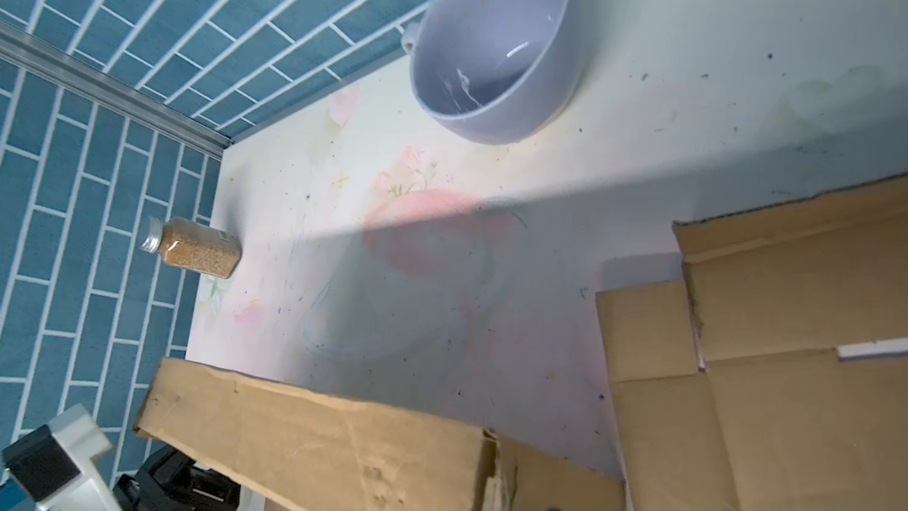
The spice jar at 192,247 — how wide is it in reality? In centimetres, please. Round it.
Best guess: 6 centimetres.
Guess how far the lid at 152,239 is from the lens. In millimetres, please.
That's 511 millimetres.
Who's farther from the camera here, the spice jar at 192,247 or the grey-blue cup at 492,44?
Farther: the spice jar
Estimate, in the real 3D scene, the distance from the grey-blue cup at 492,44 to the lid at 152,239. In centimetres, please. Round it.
Roughly 45 centimetres.
